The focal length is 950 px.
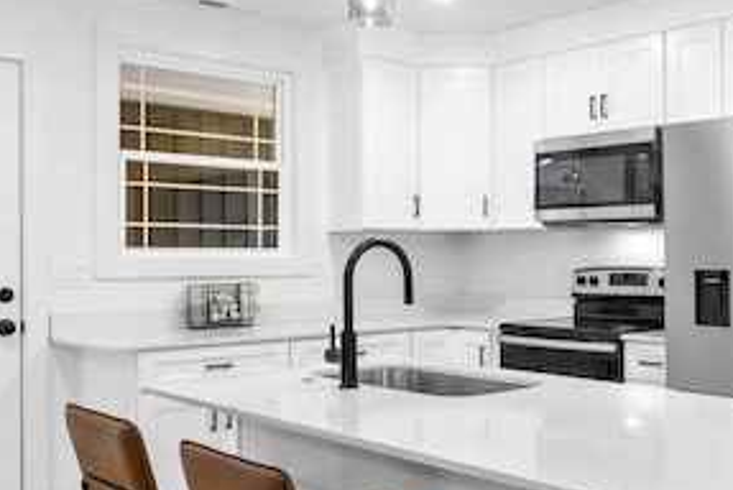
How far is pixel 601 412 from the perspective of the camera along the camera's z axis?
2.07 meters

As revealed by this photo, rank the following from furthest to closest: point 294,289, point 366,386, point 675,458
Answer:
point 294,289
point 366,386
point 675,458

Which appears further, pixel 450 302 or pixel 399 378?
pixel 450 302

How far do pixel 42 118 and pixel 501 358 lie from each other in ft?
7.79

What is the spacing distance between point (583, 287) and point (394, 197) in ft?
3.66

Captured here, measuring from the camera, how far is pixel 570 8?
4583 millimetres

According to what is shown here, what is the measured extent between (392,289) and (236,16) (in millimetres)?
1734

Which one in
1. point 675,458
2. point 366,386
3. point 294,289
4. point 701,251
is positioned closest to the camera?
point 675,458

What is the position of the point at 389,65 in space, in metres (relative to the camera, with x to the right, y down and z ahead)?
(0.13, -0.96, 5.13)

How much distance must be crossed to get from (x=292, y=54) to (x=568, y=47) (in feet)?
4.81

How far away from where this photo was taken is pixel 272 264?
5096 millimetres

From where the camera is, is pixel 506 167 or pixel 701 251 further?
pixel 506 167

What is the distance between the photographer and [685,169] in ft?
12.2

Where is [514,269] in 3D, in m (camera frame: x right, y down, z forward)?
(0.87, 0.14, 5.49)

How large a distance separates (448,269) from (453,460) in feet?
13.7

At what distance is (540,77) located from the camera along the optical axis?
4.90 metres

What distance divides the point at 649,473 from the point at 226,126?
3.89 meters

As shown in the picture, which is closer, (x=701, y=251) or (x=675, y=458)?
(x=675, y=458)

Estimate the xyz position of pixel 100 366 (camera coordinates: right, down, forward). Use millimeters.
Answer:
(-1100, 515, 4282)

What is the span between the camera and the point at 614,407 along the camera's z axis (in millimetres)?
2130

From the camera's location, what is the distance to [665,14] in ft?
13.8

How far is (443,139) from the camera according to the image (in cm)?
522

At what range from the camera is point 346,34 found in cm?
511
